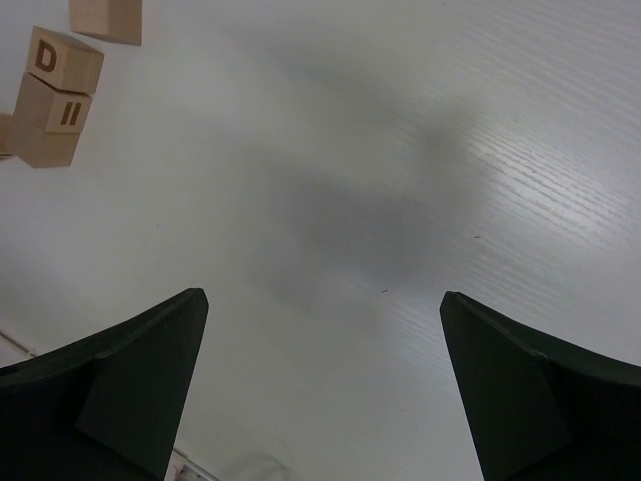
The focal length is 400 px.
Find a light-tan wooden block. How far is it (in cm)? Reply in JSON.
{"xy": [61, 60], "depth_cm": 25.4}
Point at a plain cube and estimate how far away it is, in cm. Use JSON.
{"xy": [56, 110], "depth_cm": 26.8}
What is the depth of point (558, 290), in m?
0.23
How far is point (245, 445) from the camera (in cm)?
33.3
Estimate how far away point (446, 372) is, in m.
0.27
